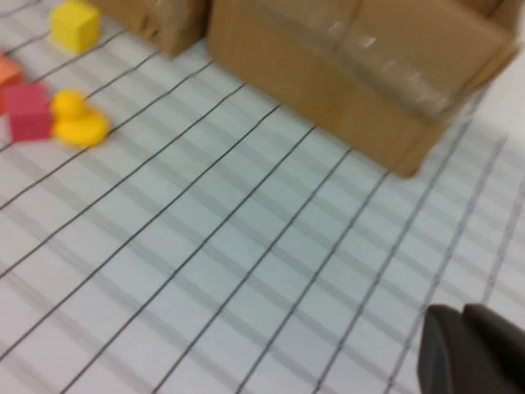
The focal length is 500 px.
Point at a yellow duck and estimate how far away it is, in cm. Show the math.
Location: (80, 126)
Edge pixels: (59, 139), (88, 107)
Size in the image = √((88 - 59)² + (139 - 107)²) = 43 px
Actual size ≈ 3.8 cm
Distance from the camera = focal length × actual size / size in the image = 500 × 3.8 / 43 = 44.2 cm
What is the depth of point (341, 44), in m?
0.454
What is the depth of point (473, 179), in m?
0.565
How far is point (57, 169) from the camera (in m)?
0.434
